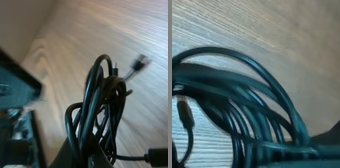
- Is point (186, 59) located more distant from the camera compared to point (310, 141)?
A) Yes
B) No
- A)
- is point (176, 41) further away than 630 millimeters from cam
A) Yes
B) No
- B)
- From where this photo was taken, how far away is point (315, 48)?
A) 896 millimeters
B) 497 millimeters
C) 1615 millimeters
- B)
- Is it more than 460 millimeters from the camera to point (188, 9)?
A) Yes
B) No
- B)
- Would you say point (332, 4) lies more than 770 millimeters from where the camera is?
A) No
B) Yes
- A)
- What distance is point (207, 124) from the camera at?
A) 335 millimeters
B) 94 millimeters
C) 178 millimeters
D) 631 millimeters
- A)
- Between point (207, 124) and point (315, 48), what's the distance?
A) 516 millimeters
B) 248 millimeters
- B)
